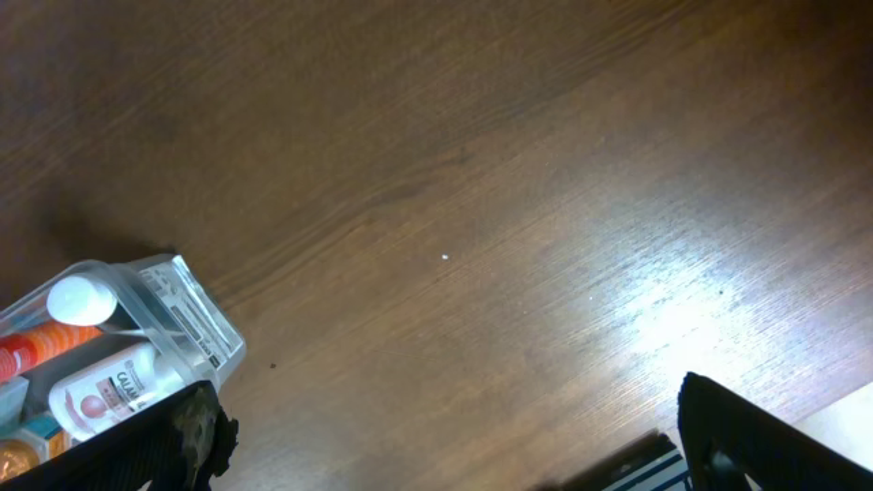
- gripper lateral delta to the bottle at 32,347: Left: 278 millimeters
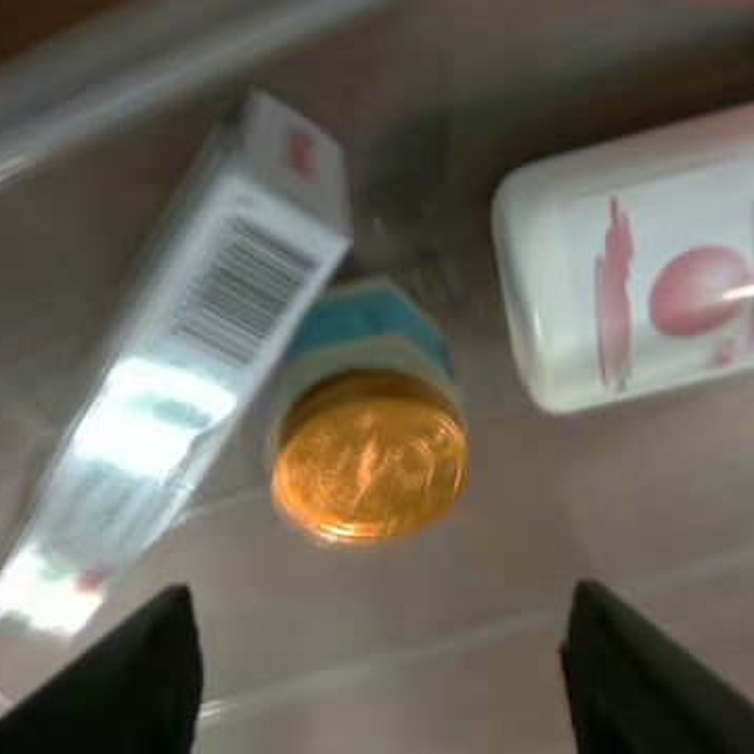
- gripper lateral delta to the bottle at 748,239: Right: 72 millimeters
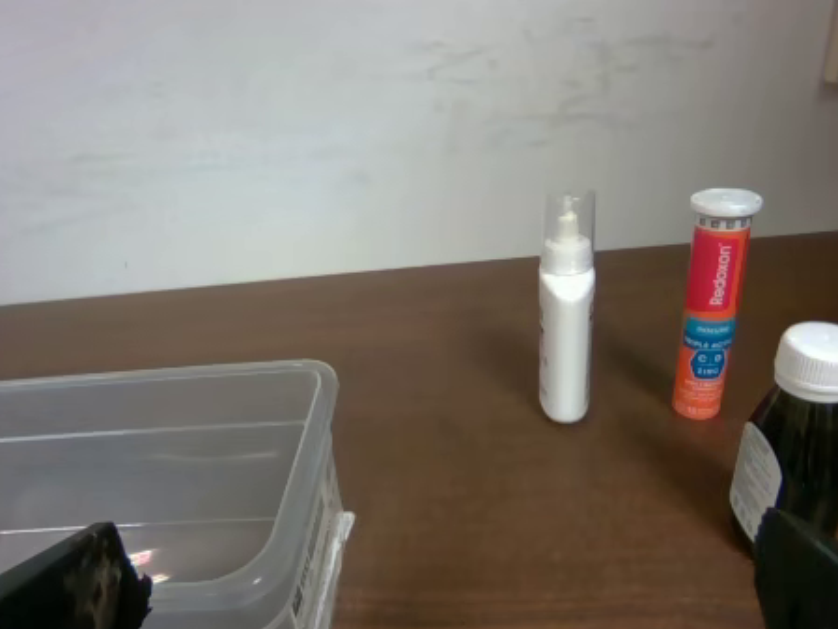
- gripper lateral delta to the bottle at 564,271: Right: 82 millimeters
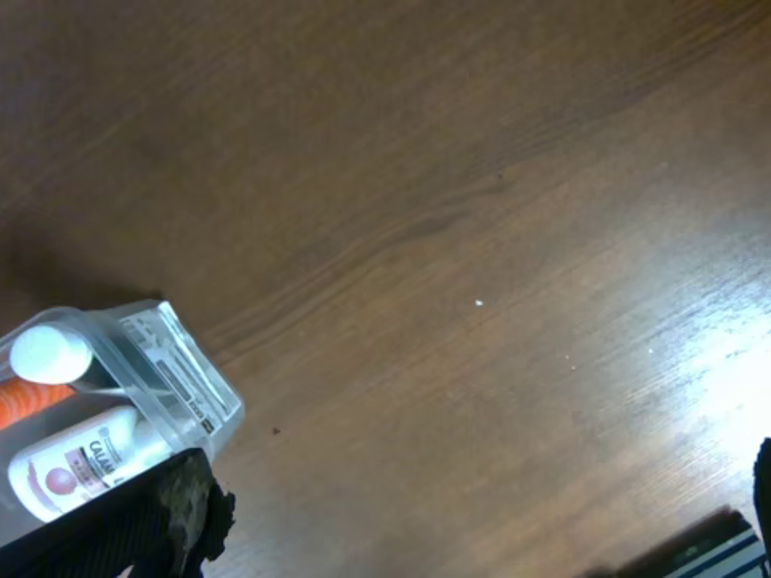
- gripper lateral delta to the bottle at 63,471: Left: 281 millimeters
